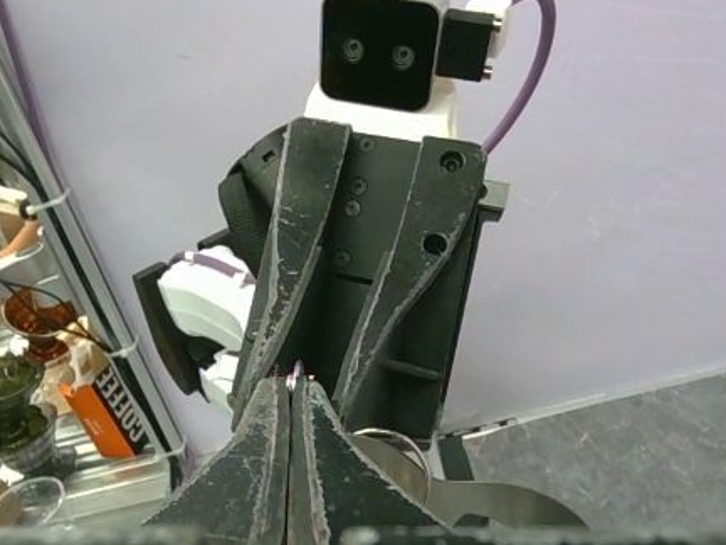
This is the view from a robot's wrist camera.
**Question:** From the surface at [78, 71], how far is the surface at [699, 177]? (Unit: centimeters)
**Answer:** About 60.1 cm apart.

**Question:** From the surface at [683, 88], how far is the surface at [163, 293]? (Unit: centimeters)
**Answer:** About 50.6 cm apart.

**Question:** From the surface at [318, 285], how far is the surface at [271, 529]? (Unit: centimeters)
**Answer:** About 14.5 cm apart.

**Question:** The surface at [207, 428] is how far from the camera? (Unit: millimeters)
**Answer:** It's about 828 mm away.

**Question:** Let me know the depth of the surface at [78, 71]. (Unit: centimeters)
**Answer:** The surface at [78, 71] sits about 64.8 cm away.

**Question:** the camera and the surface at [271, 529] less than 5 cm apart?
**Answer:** No.

